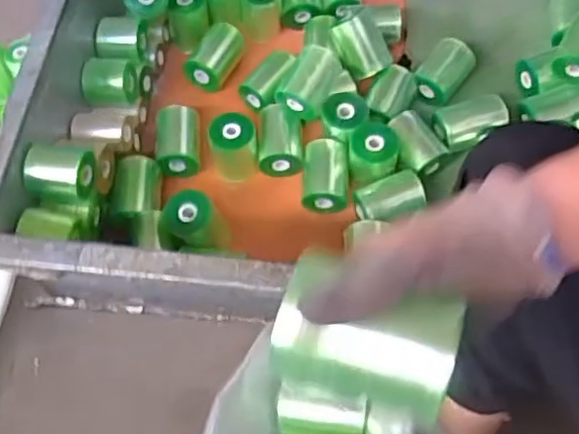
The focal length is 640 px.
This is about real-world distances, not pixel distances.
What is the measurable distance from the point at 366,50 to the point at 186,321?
454mm

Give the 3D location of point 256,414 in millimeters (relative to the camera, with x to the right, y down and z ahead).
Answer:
(-30, 179, 582)

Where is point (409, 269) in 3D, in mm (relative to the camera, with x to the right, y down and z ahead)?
(56, 24, 301)

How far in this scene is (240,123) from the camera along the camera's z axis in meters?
0.86

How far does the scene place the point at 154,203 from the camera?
2.986 feet

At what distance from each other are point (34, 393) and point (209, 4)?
1.997ft

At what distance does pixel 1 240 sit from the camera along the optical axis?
0.67m

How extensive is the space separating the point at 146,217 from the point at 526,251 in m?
0.60

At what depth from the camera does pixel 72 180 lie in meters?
0.75

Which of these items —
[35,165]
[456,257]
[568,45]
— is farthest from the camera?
[568,45]

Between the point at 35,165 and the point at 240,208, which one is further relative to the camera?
the point at 240,208

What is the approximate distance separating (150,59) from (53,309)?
405 millimetres

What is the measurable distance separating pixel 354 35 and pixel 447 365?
70.0 cm

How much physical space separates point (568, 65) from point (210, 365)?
60.7cm

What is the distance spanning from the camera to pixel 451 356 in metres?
0.29

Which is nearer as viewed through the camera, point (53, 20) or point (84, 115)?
point (53, 20)

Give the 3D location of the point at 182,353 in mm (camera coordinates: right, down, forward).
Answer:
(-130, 166, 783)

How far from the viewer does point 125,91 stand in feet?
2.95

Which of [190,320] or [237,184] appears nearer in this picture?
[190,320]

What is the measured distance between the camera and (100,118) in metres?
0.88

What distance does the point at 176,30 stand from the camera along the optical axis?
100.0 cm

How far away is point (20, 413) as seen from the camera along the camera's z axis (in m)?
0.73

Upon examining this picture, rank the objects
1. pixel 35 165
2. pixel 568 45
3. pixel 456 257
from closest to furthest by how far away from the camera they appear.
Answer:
pixel 456 257, pixel 35 165, pixel 568 45
